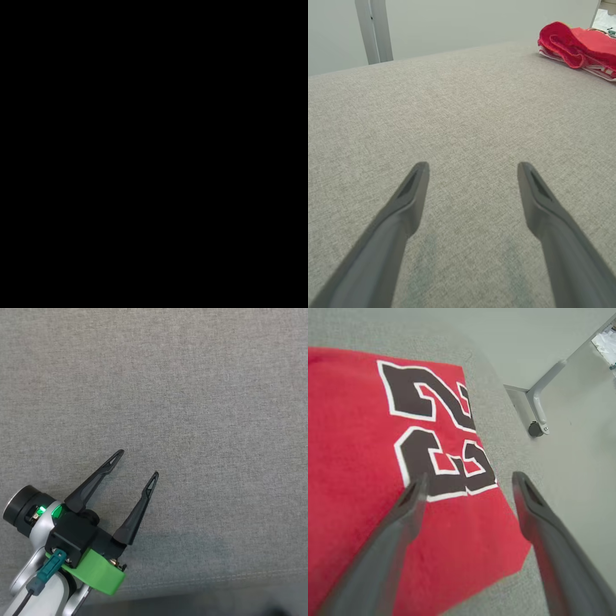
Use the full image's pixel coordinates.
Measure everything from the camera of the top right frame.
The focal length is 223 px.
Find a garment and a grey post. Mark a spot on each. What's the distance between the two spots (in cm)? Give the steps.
Garment: pixel (591, 53), depth ~ 32.1 cm
Grey post: pixel (375, 29), depth ~ 58.4 cm
Gap in the image plane ~ 46.3 cm
Depth gap = 58.4 - 32.1 = 26.3 cm
Distance = sqrt(gap in the image plane**2 + depth gap**2) = sqrt(46.3**2 + 26.3**2) = 53.2 cm
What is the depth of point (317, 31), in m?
0.509
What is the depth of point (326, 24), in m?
0.513
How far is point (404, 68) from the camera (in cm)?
32.2
